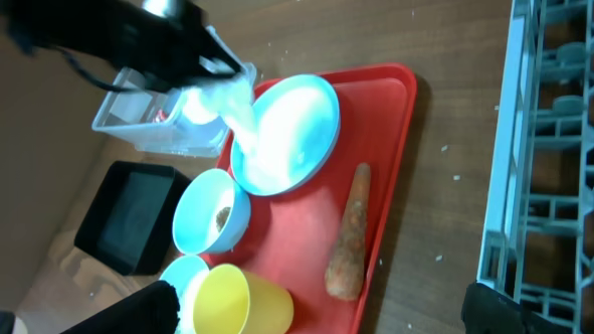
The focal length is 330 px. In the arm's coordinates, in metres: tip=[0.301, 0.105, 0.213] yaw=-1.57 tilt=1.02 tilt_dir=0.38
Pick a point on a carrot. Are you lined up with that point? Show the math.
Carrot: at (345, 270)
Where the gripper would land if lowered straight down: (457, 331)
Offset right in the image: about -0.084 m
Offset up in the image: about 0.053 m
Image right, in the arm's axes = (cos(yaw), sin(yaw)) = (cos(-1.57), sin(-1.57)) = (0.001, -1.000)
Image up, in the arm's axes = (-sin(yaw), cos(yaw)) = (1.000, 0.001)
Move = offset right * image right + offset up * image up = -0.084 * (0.001, -1.000) + 0.053 * (1.000, 0.001) = (0.053, 0.084) m
New position = tip + move = (0.301, 0.105) + (0.053, 0.084) = (0.354, 0.189) m
Distance to move = sqrt(0.053^2 + 0.084^2) = 0.099 m
Lined up (within 0.02 m)? 0.099 >= 0.02, so no
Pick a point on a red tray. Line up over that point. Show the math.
Red tray: at (282, 249)
Where the gripper would land if lowered straight down: (457, 331)
Offset right in the image: about -0.184 m
Offset up in the image: about 0.093 m
Image right, in the arm's axes = (cos(yaw), sin(yaw)) = (cos(-1.57), sin(-1.57)) = (0.001, -1.000)
Image up, in the arm's axes = (-sin(yaw), cos(yaw)) = (1.000, 0.001)
Move = offset right * image right + offset up * image up = -0.184 * (0.001, -1.000) + 0.093 * (1.000, 0.001) = (0.093, 0.184) m
New position = tip + move = (0.301, 0.105) + (0.093, 0.184) = (0.394, 0.289) m
Distance to move = sqrt(0.093^2 + 0.184^2) = 0.206 m
Lined up before moving (within 0.02 m)? 0.206 >= 0.02, so no
